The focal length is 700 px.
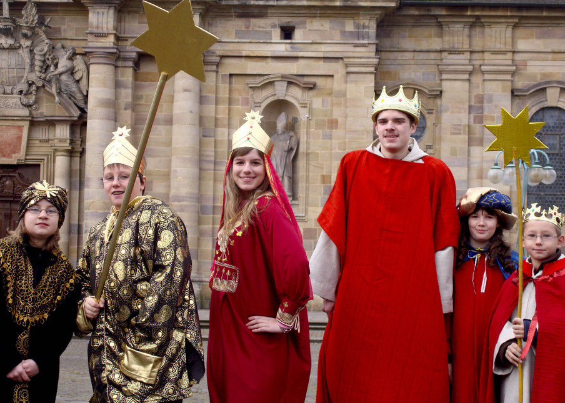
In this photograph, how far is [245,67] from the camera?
13.6 metres

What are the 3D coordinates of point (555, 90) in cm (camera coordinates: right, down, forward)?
(553, -225, 1408)

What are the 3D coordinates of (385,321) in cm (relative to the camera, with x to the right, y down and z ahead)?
(58, 68, 393)

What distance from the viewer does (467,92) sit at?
1398 cm

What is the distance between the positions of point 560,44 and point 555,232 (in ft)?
37.7

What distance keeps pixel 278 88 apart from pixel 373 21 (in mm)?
2217

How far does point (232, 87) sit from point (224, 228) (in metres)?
10.1

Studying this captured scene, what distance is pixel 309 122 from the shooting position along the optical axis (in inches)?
531

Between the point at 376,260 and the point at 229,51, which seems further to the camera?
the point at 229,51

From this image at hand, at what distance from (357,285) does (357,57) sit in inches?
390

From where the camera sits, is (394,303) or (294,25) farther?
(294,25)

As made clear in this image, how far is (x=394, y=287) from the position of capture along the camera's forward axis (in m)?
3.93

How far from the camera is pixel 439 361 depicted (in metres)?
3.87

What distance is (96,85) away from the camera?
13175 millimetres

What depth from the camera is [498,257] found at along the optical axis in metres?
4.10

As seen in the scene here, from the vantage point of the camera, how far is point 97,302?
3.75 m

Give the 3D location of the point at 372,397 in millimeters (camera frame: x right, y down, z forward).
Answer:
(503, 1101, 3920)

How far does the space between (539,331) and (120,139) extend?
2596mm

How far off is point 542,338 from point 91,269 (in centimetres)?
253

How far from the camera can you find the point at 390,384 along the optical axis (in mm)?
3894

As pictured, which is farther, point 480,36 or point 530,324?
point 480,36
